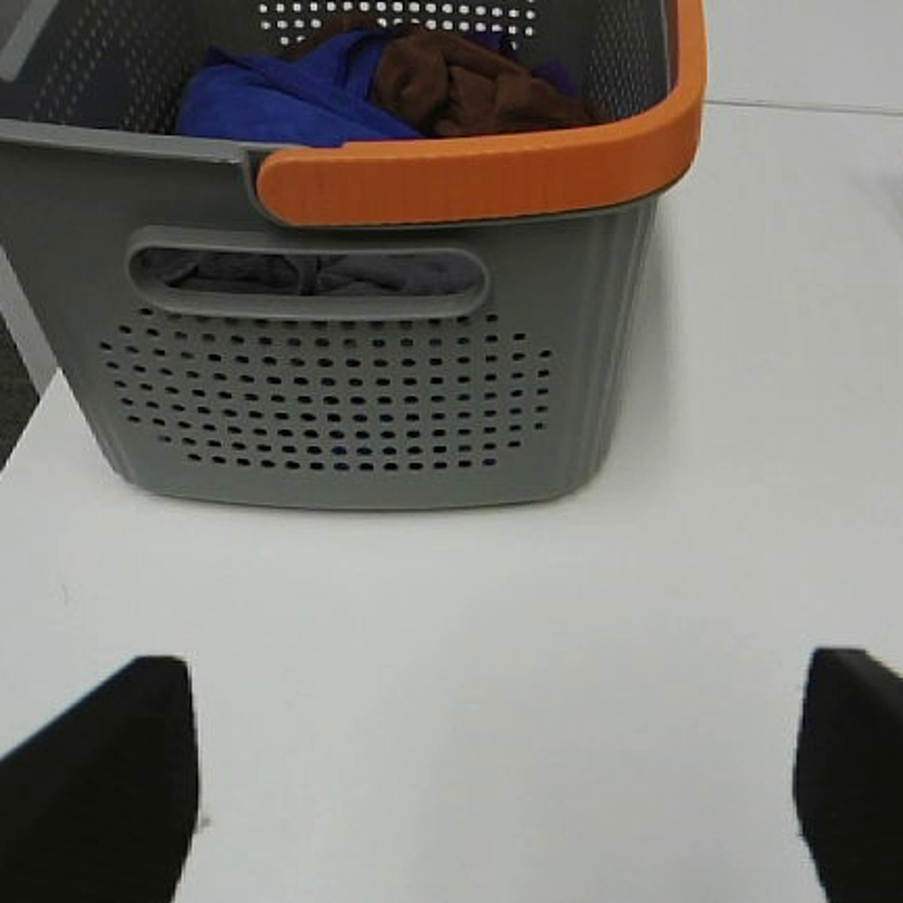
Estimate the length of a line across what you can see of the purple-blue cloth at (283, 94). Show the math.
Real size ≈ 10.6 cm
Opposite edges: (182, 105), (372, 85)
Size in pixels = √((372 - 182)² + (105 - 85)²) = 191 px
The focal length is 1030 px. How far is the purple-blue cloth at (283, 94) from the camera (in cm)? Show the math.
Depth = focal length · real size / size in pixels = 1030 · 10.6 / 191 = 57.2 cm
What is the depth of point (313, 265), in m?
0.363
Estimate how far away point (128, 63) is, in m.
0.522
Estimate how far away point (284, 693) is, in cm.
39.9
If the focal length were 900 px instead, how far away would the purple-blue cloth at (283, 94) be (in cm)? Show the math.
Depth = focal length · real size / size in pixels = 900 · 10.6 / 191 = 49.9 cm
